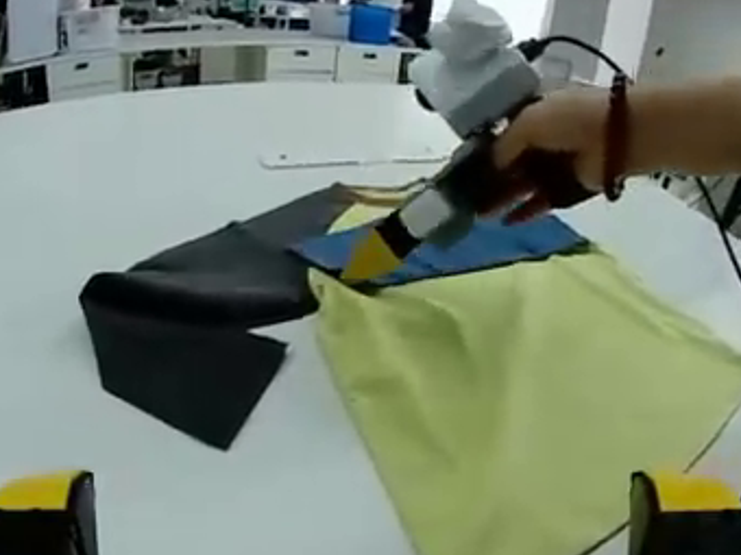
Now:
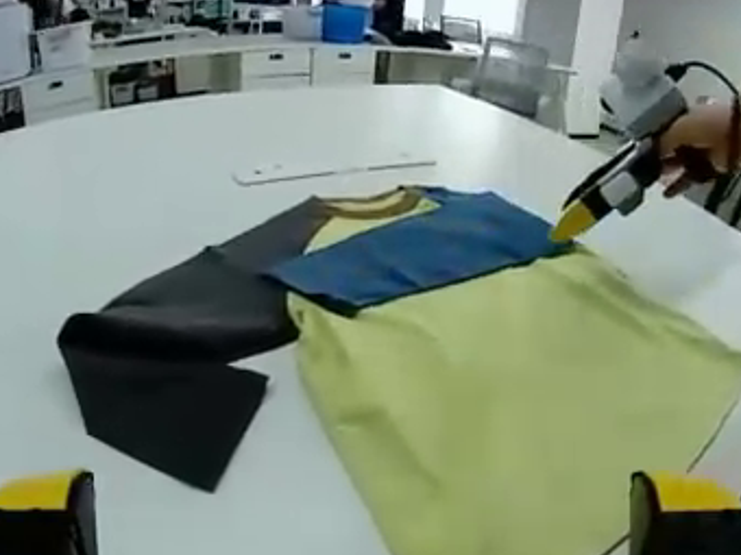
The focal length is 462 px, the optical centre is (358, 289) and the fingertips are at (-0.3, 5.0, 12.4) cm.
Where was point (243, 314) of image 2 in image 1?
[264, 284]
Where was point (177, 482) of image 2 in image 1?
[192, 439]
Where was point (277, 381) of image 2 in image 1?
[296, 349]
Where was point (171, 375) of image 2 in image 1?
[191, 337]
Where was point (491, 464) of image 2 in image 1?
[502, 440]
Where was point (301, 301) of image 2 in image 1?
[323, 276]
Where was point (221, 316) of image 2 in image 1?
[243, 285]
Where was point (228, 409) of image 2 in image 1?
[246, 373]
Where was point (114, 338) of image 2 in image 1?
[137, 298]
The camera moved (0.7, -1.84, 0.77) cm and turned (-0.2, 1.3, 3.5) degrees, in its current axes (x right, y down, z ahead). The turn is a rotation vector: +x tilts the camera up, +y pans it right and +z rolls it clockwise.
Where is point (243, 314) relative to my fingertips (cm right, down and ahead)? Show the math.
In image 1: (264, 284)
Lens distortion: small
With the camera's turn undone = (264, 284) rotated by (0.2, -1.3, -3.5) degrees = (253, 288)
Disparity in y = 288 - 314 = -26 px
Pixels from centre = 288 - 289 = -1 px
Depth = (focal length × move down - pixels from centre × move ahead) / disparity = (462 × (-1.84) - (-1) × 0.77) / (-26) = (-850.08 - (-0.77)) / (-26) = -849.31 / (-26) = 32.7 cm
Right of the camera ≈ -8.4 cm
Down from the camera ≈ 1.8 cm
Offset = (right, down, depth) - fingertips = (-8.4, 1.8, 32.7) - (-0.3, 5.0, 12.4) = (-8.1, -3.2, 20.3) cm
Between the fingers? no
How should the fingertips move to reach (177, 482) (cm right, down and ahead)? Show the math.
In image 1: (192, 439)
Lens distortion: too large to triangulate
Depth ≈ 22.1 cm
Right of the camera ≈ -9.8 cm
Down from the camera ≈ 10.5 cm
Offset = (right, down, depth) - fingertips = (-9.8, 10.5, 22.1) - (-0.3, 5.0, 12.4) = (-9.5, 5.5, 9.7) cm
Between the fingers? no
